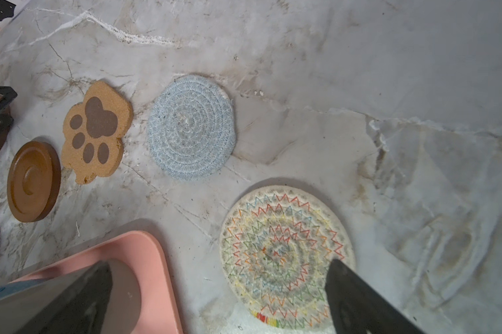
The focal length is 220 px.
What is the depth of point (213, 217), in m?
0.218
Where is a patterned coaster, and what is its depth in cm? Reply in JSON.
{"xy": [284, 235], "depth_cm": 18.5}
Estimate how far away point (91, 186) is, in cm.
28.4
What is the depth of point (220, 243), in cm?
20.3
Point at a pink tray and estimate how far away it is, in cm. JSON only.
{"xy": [136, 248], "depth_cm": 24.0}
